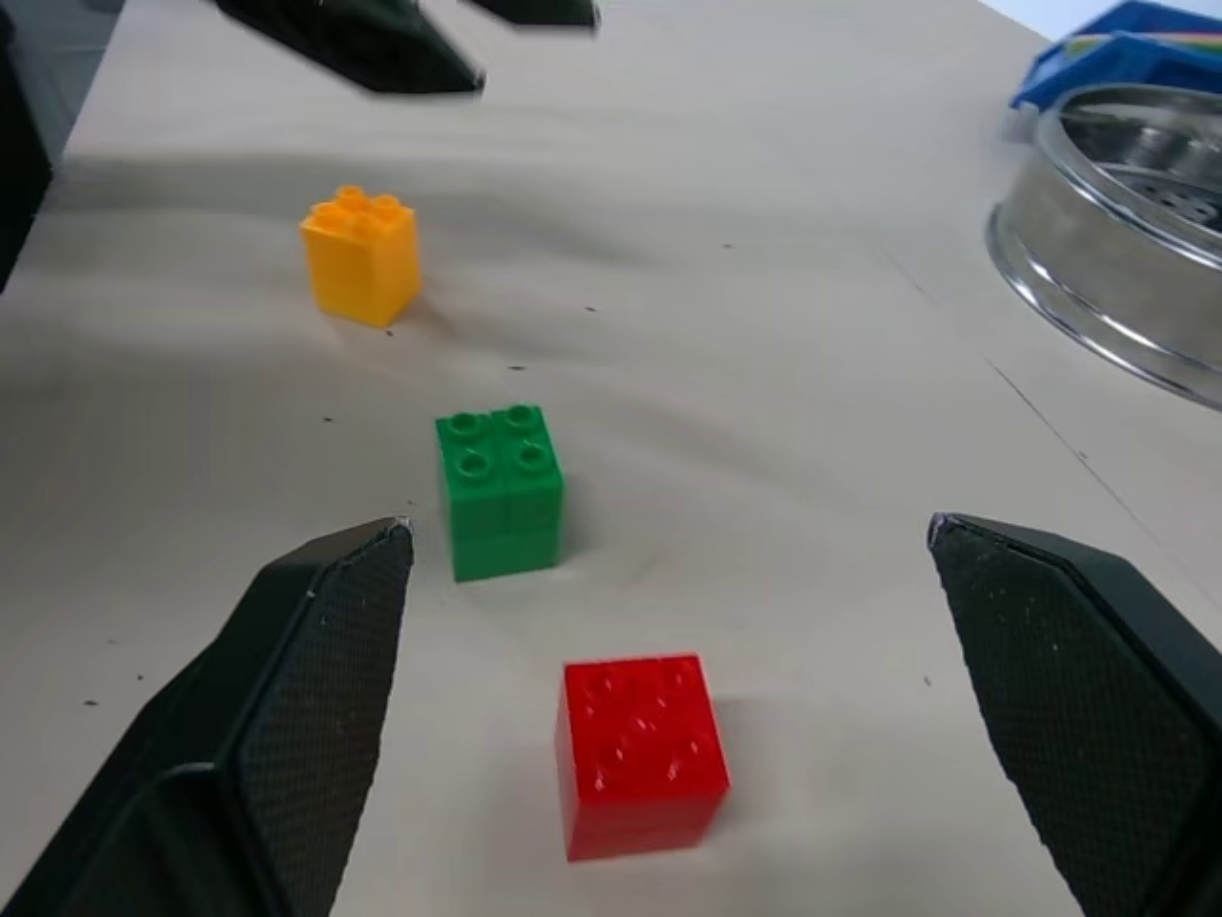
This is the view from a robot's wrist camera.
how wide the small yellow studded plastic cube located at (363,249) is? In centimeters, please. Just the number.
3.9

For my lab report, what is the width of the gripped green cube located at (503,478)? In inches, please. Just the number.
1.2

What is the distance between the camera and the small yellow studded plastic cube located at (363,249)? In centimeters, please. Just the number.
26.4

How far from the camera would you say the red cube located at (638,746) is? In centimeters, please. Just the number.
15.1

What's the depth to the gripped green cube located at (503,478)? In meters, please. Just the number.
0.197

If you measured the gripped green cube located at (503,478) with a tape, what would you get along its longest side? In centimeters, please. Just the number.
4.4

